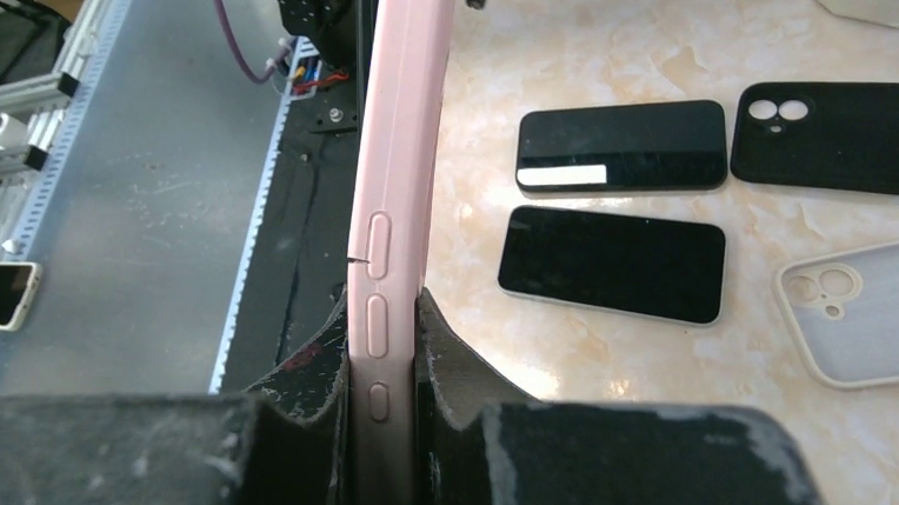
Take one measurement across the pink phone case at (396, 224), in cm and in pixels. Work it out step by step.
Real size ~ 1.4 cm
Opposite edges: (351, 221), (430, 227)
Apparent size = sqrt((430 - 351)**2 + (227 - 221)**2) = 79 px
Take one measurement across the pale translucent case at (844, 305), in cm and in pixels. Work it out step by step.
Real size ~ 7.8 cm
Opposite edges: (839, 254), (854, 387)
Apparent size = sqrt((854 - 839)**2 + (387 - 254)**2) = 134 px
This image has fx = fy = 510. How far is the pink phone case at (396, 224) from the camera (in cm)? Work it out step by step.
Depth = focal length * real size / apparent size = 510 * 1.4 / 79 = 9.0 cm
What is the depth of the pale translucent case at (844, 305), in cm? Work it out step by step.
Depth = focal length * real size / apparent size = 510 * 7.8 / 134 = 29.7 cm
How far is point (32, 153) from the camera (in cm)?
67.4
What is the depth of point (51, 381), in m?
0.53
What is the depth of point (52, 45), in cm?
245.1
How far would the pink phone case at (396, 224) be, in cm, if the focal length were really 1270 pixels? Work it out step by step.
Depth = focal length * real size / apparent size = 1270 * 1.4 / 79 = 22.5 cm
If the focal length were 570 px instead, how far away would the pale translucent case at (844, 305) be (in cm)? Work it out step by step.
Depth = focal length * real size / apparent size = 570 * 7.8 / 134 = 33.2 cm
